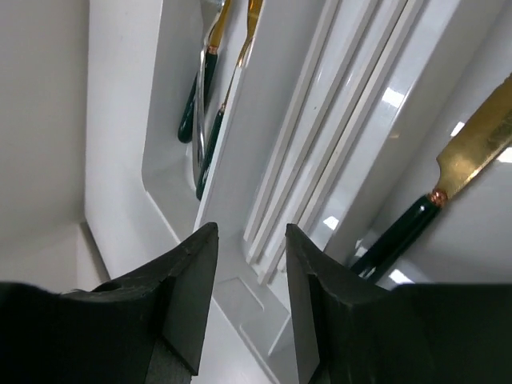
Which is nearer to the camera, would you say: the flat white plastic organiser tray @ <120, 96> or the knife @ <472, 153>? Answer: The knife.
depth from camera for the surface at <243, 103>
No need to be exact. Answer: 16 cm.
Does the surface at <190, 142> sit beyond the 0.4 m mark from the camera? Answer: No.
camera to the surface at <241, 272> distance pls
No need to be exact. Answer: 22 cm.
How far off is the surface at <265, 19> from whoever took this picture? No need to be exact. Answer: 14 cm.
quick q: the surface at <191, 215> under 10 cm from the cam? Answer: No.
